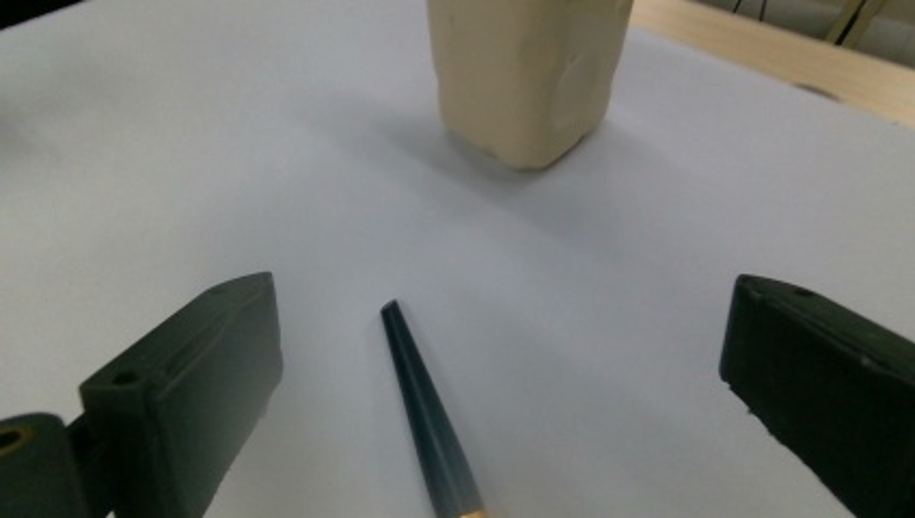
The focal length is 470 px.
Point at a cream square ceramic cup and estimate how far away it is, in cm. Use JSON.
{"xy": [525, 52], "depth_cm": 19.9}
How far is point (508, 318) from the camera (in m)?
0.213
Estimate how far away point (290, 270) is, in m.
0.237
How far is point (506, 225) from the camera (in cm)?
24.4
